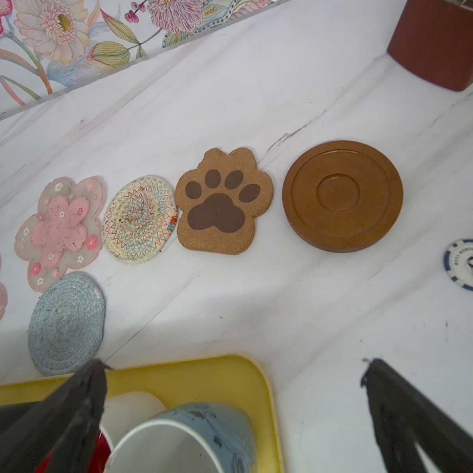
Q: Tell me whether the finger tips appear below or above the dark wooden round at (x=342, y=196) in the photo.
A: below
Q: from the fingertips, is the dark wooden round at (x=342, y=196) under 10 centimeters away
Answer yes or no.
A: no
